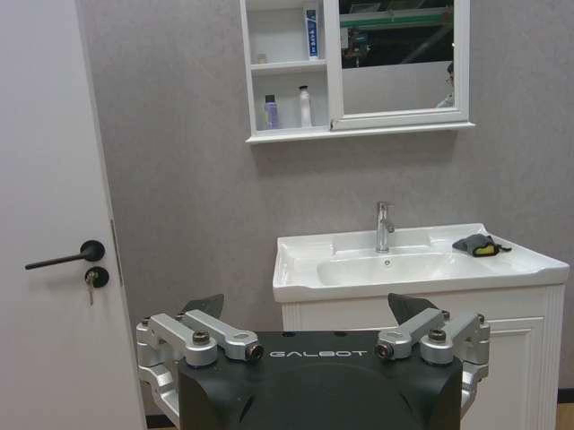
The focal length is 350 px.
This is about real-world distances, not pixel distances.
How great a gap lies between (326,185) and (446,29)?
0.666 m

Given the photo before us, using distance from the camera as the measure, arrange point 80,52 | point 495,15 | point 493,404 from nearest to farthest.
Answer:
point 80,52, point 493,404, point 495,15

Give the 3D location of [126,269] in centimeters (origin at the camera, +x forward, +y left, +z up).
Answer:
(137.1, 62.6, -19.5)

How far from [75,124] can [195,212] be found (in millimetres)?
642

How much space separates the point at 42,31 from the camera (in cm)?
75.2

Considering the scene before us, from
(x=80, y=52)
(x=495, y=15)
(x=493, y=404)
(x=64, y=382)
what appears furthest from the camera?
(x=495, y=15)

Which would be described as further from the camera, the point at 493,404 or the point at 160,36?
the point at 160,36

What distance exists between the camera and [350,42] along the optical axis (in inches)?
46.74

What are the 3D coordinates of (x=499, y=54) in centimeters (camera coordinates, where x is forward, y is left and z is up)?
(127.5, -77.1, 60.3)

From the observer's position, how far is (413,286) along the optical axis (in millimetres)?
922

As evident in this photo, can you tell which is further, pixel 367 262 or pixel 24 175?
pixel 367 262

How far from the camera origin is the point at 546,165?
134.3 cm

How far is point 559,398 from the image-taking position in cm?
143.6

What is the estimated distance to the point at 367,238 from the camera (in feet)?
4.486

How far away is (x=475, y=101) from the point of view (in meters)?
1.304

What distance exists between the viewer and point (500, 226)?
1.388 meters

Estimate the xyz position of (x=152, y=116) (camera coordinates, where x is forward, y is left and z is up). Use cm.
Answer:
(132.7, 51.1, 39.0)

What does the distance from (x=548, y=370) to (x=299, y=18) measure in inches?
53.65

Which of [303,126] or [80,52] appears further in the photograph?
[303,126]

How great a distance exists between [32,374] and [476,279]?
1145mm

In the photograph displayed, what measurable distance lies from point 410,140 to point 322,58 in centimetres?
44.2

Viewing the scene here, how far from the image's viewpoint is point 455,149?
1.335 meters

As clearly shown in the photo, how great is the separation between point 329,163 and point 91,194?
82.9 centimetres
